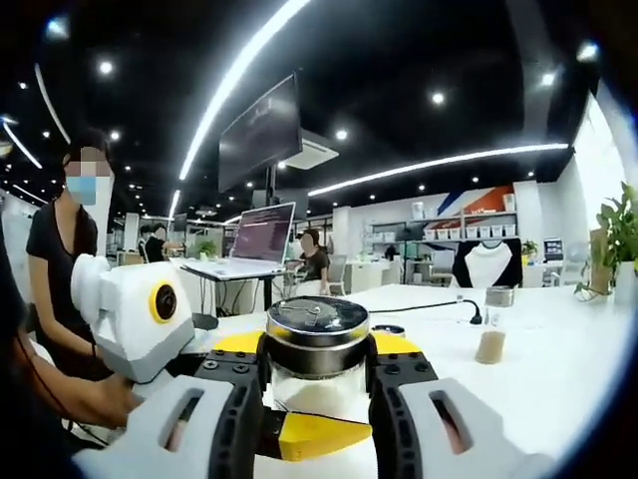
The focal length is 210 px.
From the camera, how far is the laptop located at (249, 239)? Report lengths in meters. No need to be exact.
0.86 m
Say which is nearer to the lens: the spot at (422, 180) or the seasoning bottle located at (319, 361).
The seasoning bottle located at (319, 361)
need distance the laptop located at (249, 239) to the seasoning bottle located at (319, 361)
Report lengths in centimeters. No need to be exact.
83 cm
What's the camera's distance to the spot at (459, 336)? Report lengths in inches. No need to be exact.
13 in
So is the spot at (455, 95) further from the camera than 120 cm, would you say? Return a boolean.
True
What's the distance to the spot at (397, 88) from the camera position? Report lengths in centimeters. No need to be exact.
204 cm
